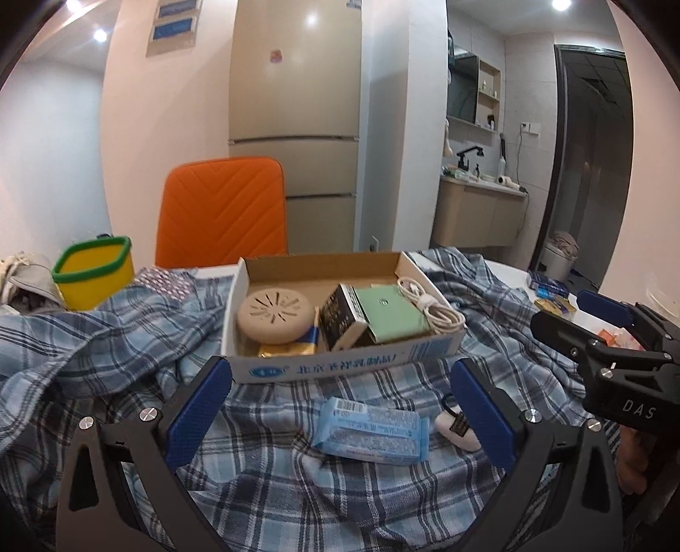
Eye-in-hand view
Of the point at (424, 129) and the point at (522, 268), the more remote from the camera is the point at (522, 268).
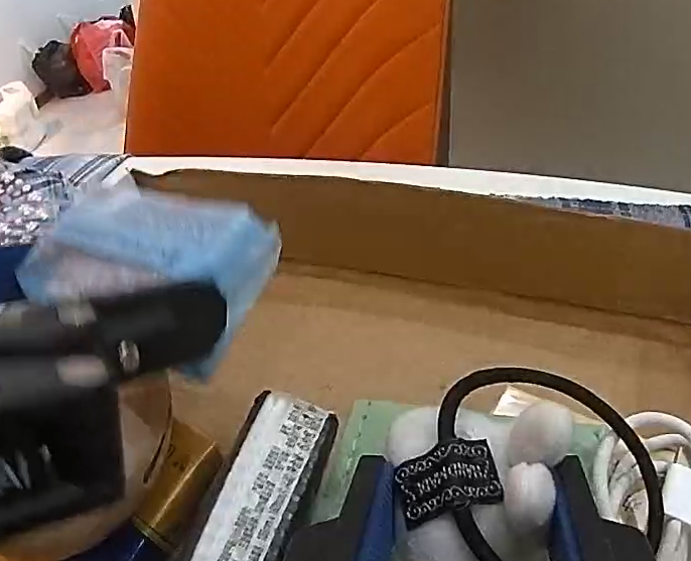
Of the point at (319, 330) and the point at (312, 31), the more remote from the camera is the point at (312, 31).
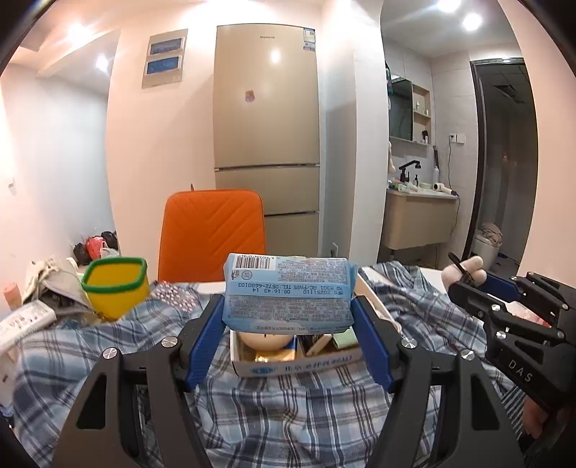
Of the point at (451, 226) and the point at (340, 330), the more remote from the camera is the point at (451, 226).
